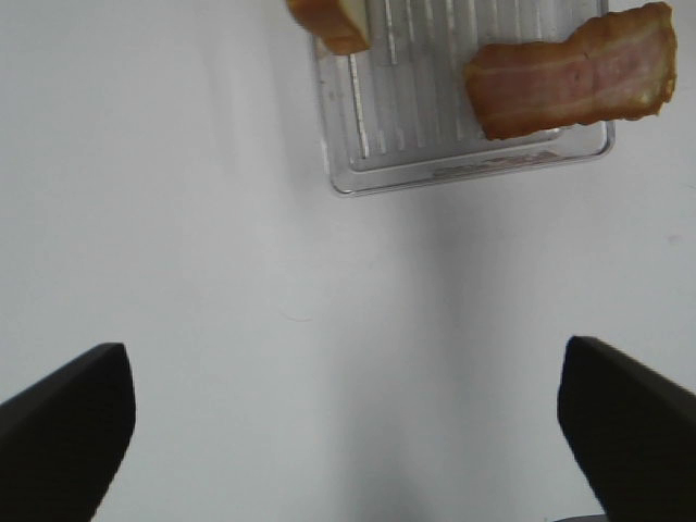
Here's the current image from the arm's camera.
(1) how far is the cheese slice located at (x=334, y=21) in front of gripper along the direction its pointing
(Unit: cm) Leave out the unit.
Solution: 13
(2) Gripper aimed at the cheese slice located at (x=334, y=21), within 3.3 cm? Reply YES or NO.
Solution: NO
